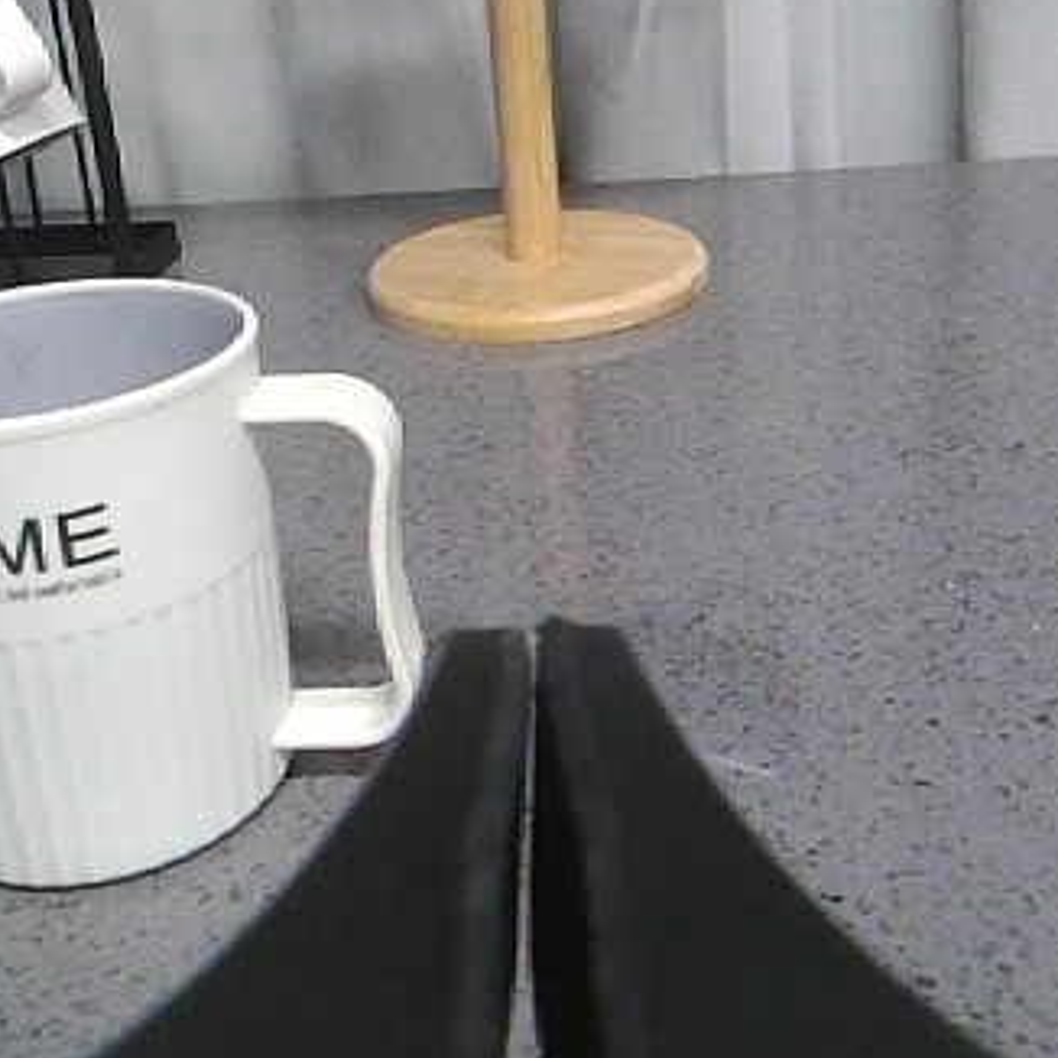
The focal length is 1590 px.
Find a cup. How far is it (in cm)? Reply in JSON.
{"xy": [79, 579], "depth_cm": 28.1}
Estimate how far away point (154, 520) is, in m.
0.284
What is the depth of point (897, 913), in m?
0.283
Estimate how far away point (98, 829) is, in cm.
29.9
